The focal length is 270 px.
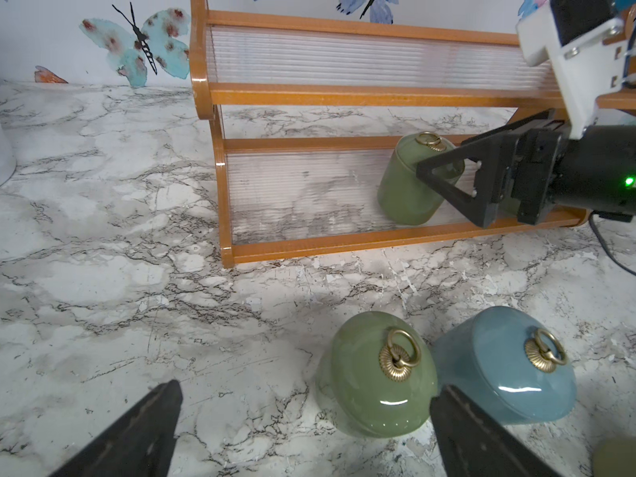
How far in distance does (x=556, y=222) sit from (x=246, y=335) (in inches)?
16.76

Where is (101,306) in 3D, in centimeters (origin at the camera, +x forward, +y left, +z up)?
(24.0, 20.3, -6.0)

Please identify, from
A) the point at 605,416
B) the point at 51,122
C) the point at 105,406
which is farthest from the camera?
the point at 51,122

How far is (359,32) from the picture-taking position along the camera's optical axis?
29.0 cm

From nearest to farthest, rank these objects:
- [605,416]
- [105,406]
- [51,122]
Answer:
[105,406], [605,416], [51,122]

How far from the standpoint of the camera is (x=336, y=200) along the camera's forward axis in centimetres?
36.4

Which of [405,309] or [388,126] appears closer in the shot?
[405,309]

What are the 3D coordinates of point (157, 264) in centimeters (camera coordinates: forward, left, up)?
(27.3, 17.0, -2.6)

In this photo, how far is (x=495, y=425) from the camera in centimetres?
7.4

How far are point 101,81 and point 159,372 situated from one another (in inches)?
18.13

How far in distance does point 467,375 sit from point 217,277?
237mm

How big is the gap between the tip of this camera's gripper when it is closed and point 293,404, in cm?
15.5

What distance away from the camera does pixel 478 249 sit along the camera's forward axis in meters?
0.362

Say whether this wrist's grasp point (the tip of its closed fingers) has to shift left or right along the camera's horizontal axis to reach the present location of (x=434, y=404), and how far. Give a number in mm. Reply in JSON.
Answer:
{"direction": "right", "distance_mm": 45}

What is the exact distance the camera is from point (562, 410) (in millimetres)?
187

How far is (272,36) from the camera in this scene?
0.262 metres

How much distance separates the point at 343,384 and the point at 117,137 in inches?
16.51

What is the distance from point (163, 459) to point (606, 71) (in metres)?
0.322

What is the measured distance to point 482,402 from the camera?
20.1cm

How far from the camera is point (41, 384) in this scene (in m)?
0.200

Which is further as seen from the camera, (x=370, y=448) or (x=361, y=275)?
(x=361, y=275)

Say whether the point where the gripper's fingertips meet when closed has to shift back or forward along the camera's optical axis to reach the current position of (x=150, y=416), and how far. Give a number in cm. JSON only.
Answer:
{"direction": "back", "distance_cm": 2.0}

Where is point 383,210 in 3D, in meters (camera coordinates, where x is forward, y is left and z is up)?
(0.337, -0.081, 0.032)

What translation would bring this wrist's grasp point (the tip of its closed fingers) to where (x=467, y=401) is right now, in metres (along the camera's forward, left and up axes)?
(-0.011, -0.050, 0.005)

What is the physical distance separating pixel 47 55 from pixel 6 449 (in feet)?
1.594

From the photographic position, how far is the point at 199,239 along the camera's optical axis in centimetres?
29.7

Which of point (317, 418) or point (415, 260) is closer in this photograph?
point (317, 418)
